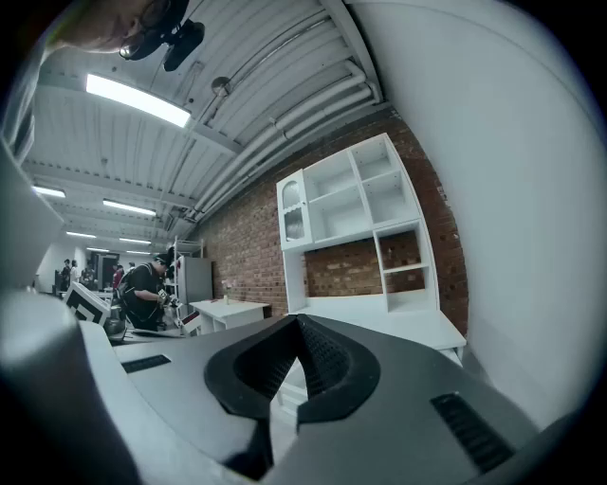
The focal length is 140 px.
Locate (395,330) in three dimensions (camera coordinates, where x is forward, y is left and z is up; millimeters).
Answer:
(496, -394, -372)

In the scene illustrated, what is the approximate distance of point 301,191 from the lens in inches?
42.82

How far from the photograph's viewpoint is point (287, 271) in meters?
1.14

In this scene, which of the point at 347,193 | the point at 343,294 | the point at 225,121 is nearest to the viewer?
the point at 347,193

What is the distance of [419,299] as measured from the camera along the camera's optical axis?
74.0 centimetres

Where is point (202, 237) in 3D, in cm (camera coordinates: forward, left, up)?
(284.3, 225.7, 13.5)

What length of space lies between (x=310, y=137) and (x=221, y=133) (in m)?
1.15

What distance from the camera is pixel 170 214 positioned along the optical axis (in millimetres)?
2560

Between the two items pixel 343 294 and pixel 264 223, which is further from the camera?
pixel 264 223

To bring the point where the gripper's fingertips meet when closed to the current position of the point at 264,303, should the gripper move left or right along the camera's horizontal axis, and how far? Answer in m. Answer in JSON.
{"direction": "left", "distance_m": 0.452}

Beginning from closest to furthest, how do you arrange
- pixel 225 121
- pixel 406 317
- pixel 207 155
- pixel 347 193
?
pixel 406 317 < pixel 347 193 < pixel 225 121 < pixel 207 155

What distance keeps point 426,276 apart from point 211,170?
116.02 inches

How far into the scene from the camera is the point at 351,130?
1.24 meters

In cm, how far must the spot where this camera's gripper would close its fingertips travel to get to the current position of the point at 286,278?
103.3

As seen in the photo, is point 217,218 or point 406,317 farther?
point 217,218

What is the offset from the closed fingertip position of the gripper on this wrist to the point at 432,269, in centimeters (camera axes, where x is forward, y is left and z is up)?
(48.3, -67.7, -8.3)

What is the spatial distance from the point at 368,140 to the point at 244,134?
158.0 centimetres

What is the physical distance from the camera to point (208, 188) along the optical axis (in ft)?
7.83

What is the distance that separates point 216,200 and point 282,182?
1.65 meters

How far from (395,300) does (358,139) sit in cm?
146.0

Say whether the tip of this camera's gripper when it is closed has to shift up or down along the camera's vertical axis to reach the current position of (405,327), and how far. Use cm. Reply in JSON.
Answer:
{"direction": "down", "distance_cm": 31.3}

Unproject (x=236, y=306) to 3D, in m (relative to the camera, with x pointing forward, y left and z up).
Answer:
(1.461, 0.748, -0.716)

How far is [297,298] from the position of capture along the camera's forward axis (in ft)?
3.78

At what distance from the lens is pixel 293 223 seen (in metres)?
1.11

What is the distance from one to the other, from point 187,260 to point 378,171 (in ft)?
9.35

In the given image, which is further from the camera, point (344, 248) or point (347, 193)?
point (344, 248)

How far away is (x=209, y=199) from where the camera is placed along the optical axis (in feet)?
7.45
